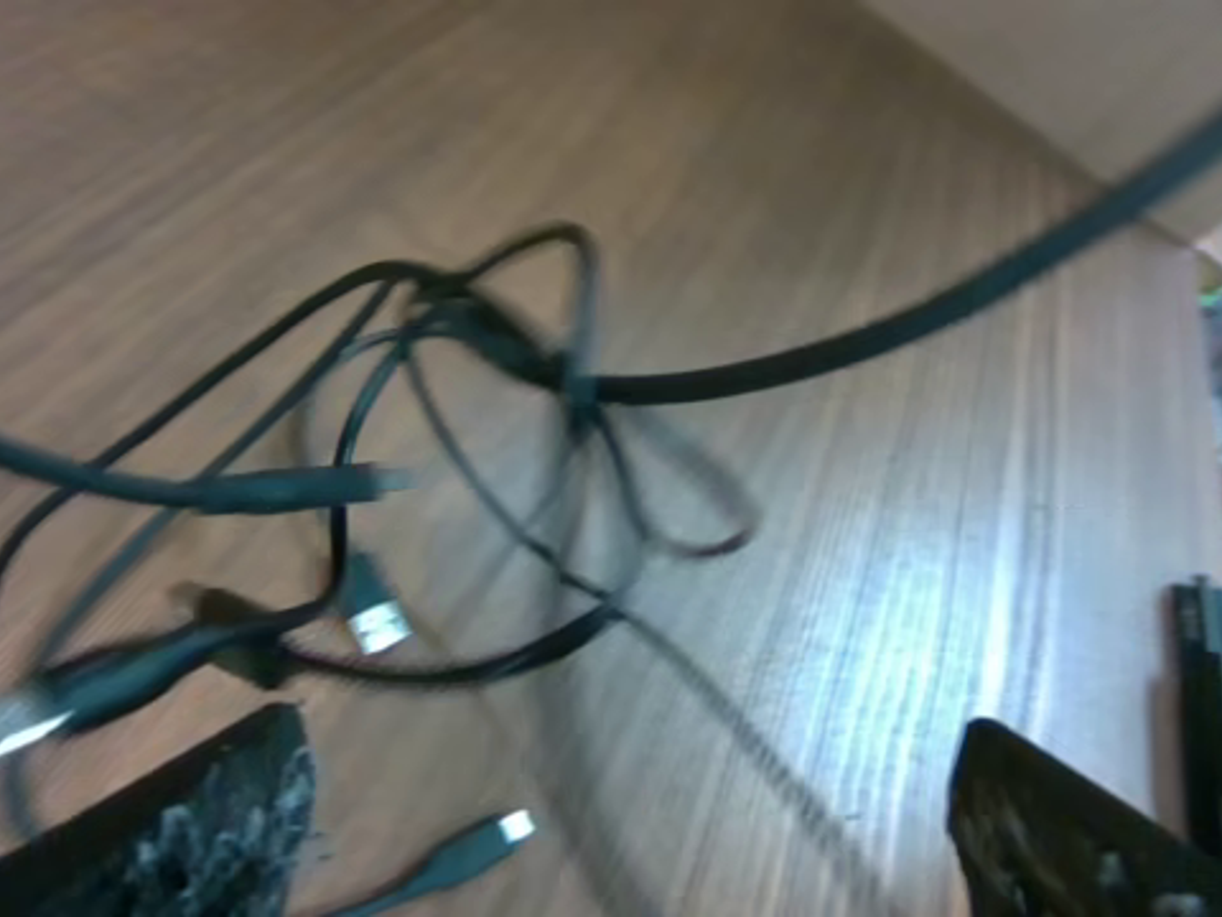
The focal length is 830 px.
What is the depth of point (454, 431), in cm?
30.6
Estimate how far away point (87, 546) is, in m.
0.236
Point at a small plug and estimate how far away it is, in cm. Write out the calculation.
Location: (367, 602)
Edge pixels: (347, 565), (390, 646)
Size in the image = √((390 − 347)² + (646 − 565)²) = 92 px
True size ≈ 3.0 cm
Depth = focal length × true size ÷ size in the image = 830 × 3.0 ÷ 92 = 27.1 cm
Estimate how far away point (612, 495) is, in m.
0.322
